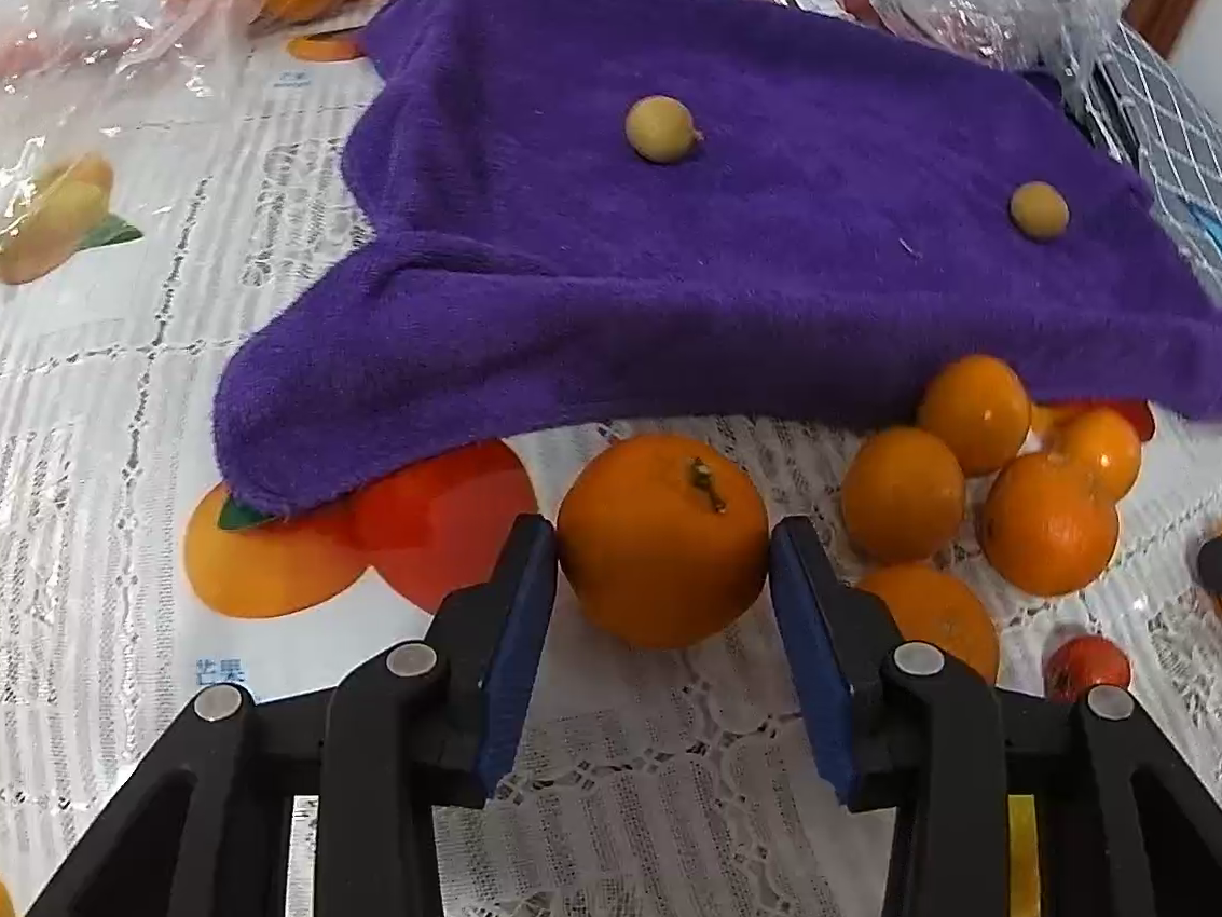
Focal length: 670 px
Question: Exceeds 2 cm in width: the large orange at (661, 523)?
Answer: yes

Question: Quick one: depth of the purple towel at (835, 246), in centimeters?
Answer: 22.4 cm

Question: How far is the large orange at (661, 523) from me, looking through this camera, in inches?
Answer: 4.1 in

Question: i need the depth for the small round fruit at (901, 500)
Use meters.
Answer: 0.141 m

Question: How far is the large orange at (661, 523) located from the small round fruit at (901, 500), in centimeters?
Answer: 6.6 cm

